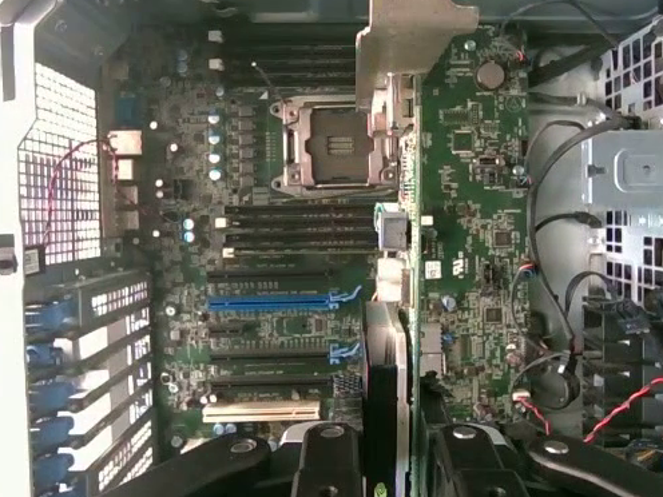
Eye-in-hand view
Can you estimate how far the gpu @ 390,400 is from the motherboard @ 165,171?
~12.4 inches
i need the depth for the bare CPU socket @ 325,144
~15.4 inches
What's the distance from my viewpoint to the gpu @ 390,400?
~5.1 inches
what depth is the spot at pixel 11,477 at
~10.1 inches
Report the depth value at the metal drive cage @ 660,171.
~12.1 inches
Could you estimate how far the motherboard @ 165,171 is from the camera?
~15.6 inches
